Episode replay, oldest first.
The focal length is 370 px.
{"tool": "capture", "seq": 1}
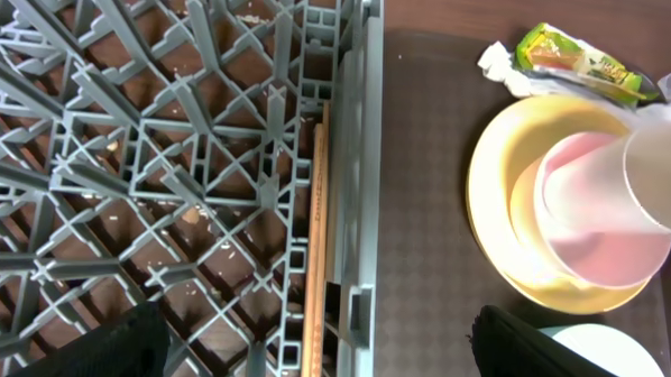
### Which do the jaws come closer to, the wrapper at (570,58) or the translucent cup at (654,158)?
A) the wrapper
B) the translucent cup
B) the translucent cup

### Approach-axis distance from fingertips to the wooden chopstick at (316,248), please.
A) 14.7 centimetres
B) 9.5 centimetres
A) 14.7 centimetres

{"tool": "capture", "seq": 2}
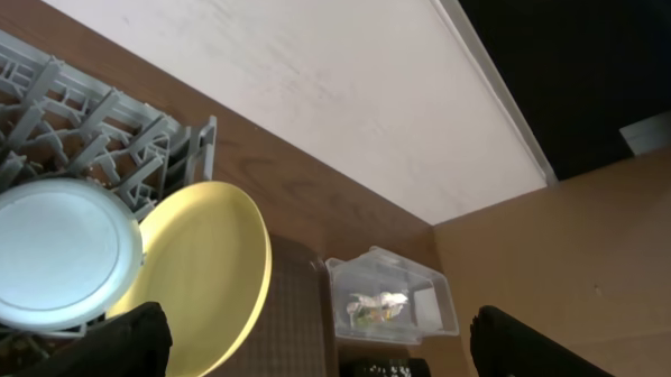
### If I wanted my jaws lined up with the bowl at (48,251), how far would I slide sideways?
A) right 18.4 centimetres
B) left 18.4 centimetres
B) left 18.4 centimetres

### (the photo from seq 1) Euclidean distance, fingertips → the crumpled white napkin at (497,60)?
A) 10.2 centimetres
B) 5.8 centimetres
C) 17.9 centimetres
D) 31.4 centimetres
D) 31.4 centimetres

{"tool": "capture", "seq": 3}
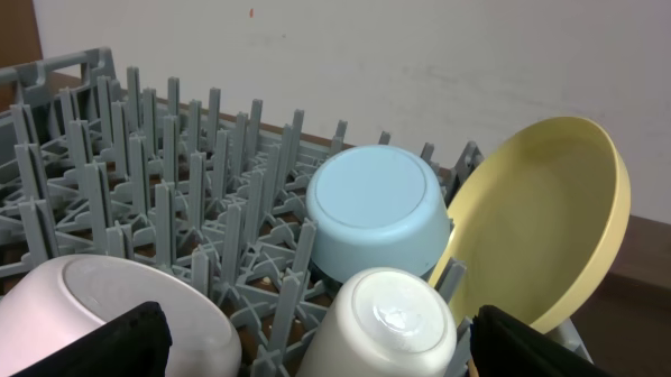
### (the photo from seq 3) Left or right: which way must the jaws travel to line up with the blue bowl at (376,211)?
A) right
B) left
A) right

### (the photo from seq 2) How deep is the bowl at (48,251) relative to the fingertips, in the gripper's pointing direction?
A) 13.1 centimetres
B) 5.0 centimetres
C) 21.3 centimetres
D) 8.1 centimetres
A) 13.1 centimetres

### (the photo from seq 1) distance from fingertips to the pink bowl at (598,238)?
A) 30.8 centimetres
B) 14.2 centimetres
A) 30.8 centimetres

